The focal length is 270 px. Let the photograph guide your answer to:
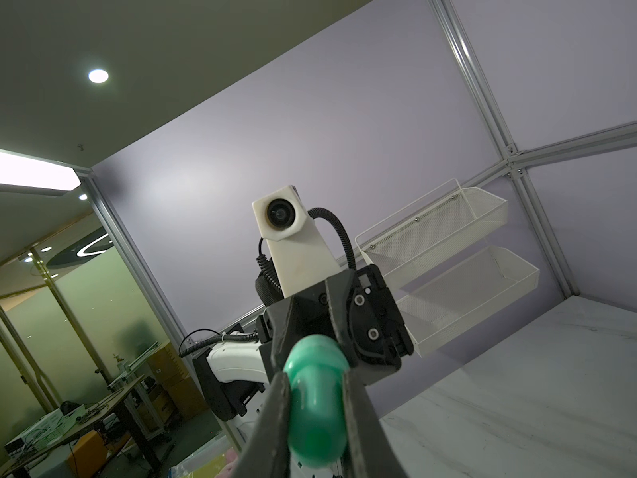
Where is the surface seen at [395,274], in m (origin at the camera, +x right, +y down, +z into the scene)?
(0.171, 0.073, 0.604)

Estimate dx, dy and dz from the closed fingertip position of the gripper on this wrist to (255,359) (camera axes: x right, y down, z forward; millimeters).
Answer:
(-86, 104, 273)

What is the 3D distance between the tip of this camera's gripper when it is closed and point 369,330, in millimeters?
80

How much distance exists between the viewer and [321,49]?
695mm

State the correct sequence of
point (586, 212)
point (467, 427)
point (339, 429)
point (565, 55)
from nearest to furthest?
point (339, 429), point (565, 55), point (467, 427), point (586, 212)

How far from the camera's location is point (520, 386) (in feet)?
2.013

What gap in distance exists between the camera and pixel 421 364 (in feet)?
2.596

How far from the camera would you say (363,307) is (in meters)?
0.175

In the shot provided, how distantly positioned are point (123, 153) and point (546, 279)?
4.008 ft

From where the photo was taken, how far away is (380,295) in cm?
19.7

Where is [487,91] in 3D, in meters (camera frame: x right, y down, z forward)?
(0.446, -0.365, 0.707)

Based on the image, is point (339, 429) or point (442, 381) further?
point (442, 381)

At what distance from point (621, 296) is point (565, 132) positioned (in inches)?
15.94

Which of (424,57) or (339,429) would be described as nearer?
(339,429)

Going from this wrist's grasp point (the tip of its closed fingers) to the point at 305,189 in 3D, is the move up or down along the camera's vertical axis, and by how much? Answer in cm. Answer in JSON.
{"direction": "up", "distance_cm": 17.4}

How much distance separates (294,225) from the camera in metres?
0.195

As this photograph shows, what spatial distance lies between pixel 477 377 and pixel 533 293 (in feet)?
0.994

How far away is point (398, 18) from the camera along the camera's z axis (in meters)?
0.698

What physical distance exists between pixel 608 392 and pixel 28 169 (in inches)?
45.95

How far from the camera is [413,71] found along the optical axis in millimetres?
713

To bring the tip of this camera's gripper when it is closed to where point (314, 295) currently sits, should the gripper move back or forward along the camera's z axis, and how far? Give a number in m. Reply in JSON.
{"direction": "forward", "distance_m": 0.087}

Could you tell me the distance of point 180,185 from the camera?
0.706 m

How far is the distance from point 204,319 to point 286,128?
0.537 meters

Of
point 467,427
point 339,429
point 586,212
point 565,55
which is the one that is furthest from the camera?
point 586,212

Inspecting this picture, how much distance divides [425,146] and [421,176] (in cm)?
7.7

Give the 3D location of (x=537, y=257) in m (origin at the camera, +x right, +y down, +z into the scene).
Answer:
(0.633, 0.048, 0.784)
